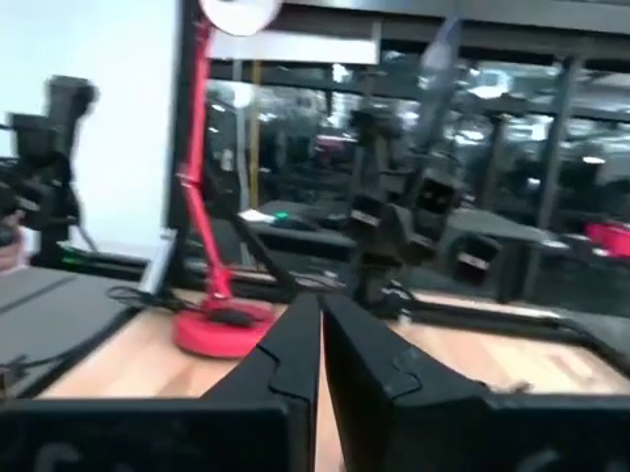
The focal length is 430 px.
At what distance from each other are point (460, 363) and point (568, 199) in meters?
3.574

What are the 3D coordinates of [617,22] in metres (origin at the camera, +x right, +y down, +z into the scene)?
(2.143, -1.518, 3.152)

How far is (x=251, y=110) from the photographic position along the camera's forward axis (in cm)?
357.3

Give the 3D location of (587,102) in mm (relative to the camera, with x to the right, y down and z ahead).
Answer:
(2149, -1056, 3493)

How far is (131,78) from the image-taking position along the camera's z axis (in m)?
2.749

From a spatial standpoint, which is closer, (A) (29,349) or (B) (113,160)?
(A) (29,349)

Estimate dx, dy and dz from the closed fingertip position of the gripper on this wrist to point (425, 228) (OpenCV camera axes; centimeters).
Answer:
(13.4, -2.8, 42.7)

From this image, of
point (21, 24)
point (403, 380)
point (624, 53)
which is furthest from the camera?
point (624, 53)

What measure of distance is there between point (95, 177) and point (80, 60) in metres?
0.763

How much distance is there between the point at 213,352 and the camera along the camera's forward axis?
514mm

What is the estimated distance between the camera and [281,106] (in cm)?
355.3

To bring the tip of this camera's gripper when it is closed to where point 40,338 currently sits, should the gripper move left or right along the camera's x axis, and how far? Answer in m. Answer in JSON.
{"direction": "left", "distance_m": 0.345}

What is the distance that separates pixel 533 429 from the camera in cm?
3.6

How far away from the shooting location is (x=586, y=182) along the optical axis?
3.596 metres

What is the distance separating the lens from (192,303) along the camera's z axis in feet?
2.034

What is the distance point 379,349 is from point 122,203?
10.474ft

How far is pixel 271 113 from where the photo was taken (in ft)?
11.701

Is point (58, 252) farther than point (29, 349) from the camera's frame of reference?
Yes

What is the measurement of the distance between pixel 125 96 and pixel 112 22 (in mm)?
453

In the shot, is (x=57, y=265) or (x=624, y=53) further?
(x=624, y=53)

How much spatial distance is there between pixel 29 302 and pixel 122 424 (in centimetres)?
70.6

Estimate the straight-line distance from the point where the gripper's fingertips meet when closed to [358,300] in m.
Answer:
0.664

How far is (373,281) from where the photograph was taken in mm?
748

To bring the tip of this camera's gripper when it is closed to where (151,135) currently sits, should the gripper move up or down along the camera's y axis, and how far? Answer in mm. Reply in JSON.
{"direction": "up", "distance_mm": 715}

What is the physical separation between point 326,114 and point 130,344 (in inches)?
127.14

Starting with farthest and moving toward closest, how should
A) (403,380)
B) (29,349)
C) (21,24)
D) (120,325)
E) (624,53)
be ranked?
(624,53)
(21,24)
(120,325)
(29,349)
(403,380)

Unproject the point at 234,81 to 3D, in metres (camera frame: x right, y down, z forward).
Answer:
(-0.683, -1.302, 3.540)
